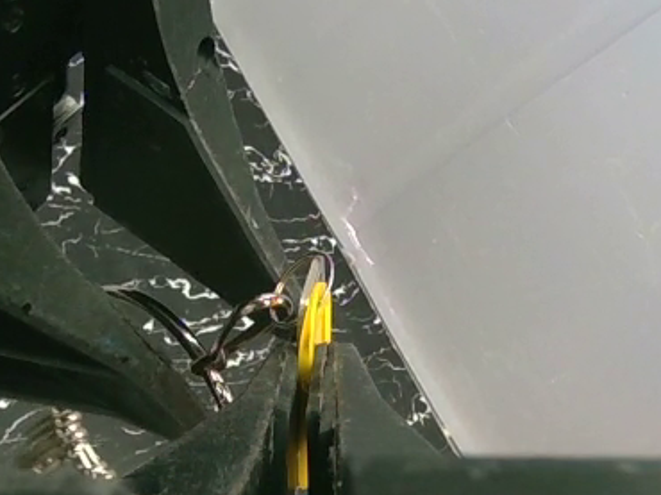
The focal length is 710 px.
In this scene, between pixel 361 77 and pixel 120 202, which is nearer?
pixel 120 202

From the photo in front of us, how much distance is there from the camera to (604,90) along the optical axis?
2.134 feet

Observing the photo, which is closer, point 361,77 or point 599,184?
point 599,184

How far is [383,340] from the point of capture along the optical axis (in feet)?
2.556

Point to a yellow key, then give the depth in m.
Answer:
(304, 333), 0.136 m

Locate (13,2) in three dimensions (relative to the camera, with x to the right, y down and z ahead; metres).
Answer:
(-0.058, -0.045, 0.132)

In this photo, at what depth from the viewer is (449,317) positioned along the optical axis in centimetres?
77.8

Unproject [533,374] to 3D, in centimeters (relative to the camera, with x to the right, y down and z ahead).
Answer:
(21.3, 13.3, 72.7)

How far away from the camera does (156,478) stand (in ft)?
0.248

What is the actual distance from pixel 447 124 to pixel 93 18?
62.7 centimetres

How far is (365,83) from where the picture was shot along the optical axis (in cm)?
80.4

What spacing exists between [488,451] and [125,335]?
690 millimetres

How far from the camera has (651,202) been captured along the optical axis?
25.10 inches

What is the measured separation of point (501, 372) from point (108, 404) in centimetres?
63.1

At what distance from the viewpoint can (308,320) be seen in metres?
0.138

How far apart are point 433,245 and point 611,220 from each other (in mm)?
194

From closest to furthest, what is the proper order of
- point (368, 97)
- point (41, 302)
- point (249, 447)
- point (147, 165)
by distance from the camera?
point (249, 447) < point (41, 302) < point (147, 165) < point (368, 97)

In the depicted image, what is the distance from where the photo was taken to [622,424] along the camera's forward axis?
677 mm
